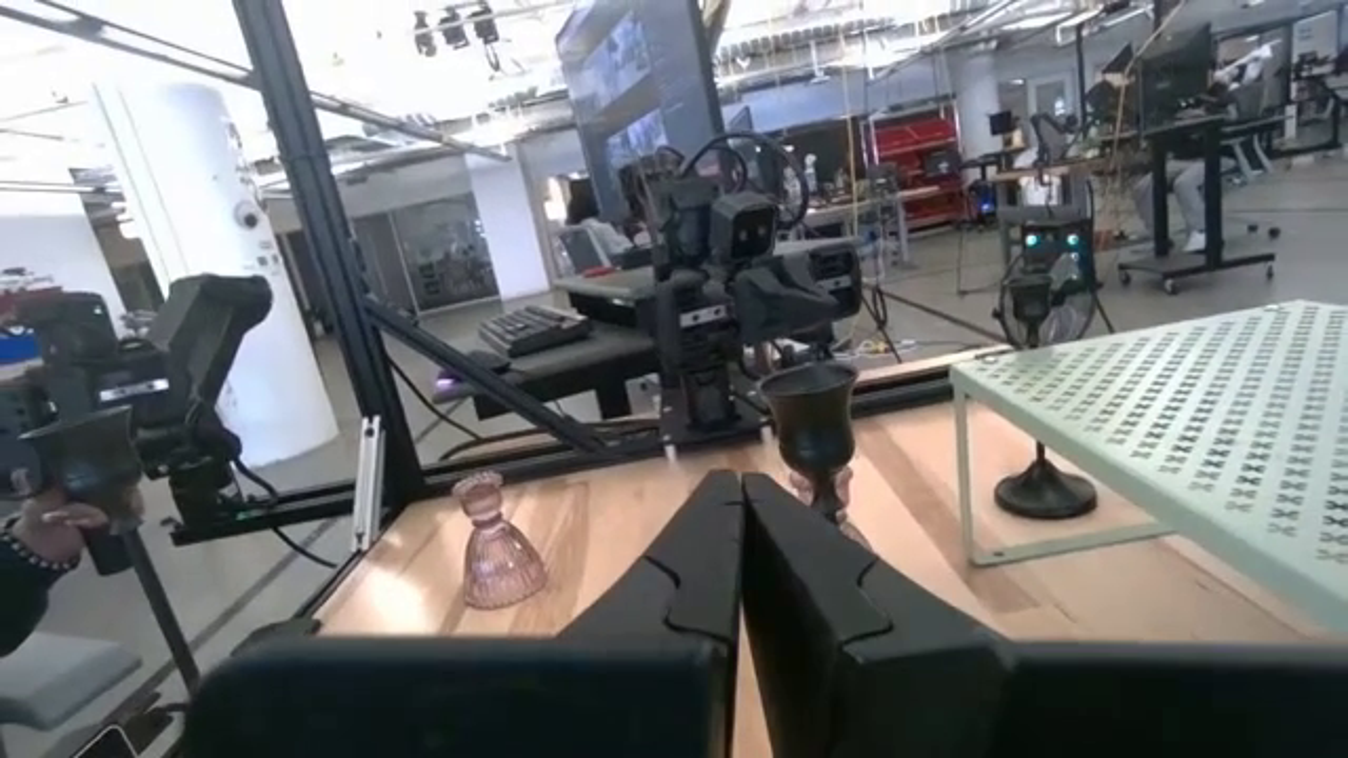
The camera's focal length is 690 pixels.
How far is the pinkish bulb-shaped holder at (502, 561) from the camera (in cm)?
51.9
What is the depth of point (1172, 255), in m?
4.112
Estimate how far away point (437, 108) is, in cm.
428.5
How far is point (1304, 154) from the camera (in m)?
4.264
